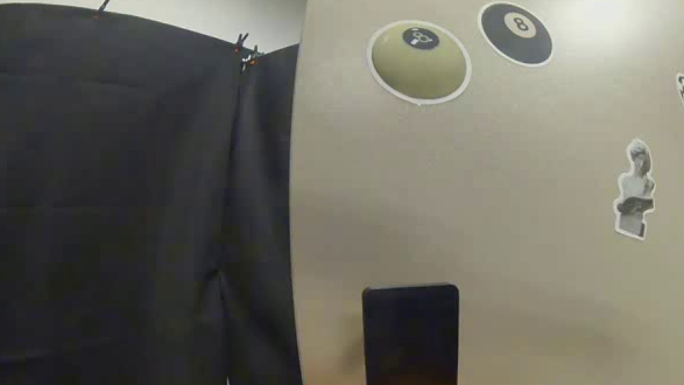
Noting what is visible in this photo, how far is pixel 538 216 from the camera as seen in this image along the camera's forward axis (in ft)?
0.434

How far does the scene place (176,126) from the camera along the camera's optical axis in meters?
1.037

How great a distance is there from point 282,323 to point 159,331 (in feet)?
1.315

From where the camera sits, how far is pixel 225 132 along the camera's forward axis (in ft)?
3.684

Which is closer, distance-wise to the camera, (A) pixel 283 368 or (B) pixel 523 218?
(B) pixel 523 218

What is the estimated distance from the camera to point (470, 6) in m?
0.153

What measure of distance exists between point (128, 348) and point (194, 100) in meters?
0.825

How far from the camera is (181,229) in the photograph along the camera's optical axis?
98.5cm

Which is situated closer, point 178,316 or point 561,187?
point 561,187

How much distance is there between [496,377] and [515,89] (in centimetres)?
13.9

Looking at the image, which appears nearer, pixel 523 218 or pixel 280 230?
pixel 523 218

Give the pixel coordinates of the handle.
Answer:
[409,365]

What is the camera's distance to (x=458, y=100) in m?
0.144

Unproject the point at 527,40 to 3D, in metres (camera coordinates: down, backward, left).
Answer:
(-0.086, -0.148, -0.080)

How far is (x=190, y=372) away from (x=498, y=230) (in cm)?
100.5

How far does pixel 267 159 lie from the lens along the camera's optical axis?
1.051 m

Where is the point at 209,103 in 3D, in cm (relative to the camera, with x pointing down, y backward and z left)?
(-33.7, -112.6, 43.4)

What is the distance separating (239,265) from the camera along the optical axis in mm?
925
